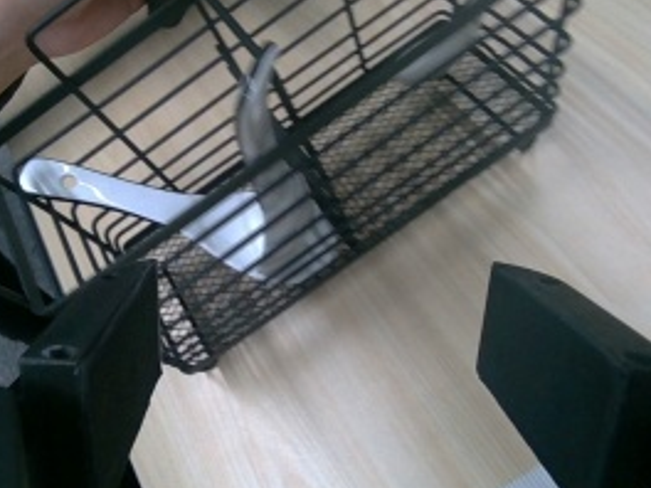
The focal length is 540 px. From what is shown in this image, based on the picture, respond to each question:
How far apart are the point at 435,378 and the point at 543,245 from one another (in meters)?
0.08

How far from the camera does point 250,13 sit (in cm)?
35.2

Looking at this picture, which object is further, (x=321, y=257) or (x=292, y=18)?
(x=292, y=18)

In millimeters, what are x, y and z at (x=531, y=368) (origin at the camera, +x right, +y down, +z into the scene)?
(33, 20, 89)

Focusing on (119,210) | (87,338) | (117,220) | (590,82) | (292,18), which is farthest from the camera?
(292,18)

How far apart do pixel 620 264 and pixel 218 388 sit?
0.628 feet

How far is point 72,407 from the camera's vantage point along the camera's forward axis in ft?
0.21

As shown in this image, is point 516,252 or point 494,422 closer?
point 494,422

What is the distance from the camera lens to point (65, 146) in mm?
347

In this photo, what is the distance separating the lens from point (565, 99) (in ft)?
0.92

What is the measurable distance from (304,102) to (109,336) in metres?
0.26

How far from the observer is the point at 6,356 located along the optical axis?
1054 millimetres

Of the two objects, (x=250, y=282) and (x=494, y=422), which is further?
(x=250, y=282)

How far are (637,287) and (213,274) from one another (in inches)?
7.66

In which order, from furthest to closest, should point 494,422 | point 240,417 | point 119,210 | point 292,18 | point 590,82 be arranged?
point 292,18 > point 590,82 > point 240,417 > point 494,422 > point 119,210

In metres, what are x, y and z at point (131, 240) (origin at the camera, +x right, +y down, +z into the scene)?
(-0.110, -0.002, 0.294)

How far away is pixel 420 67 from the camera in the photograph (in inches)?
9.18

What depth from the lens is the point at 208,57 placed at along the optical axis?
0.35 metres

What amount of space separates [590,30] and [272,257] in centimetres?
20.6

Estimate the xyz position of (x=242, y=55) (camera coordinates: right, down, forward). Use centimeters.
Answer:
(-5.3, -12.0, 33.9)

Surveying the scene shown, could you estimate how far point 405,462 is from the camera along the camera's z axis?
23.2 centimetres

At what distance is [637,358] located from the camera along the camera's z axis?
72 mm

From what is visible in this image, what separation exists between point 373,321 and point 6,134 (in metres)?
0.17
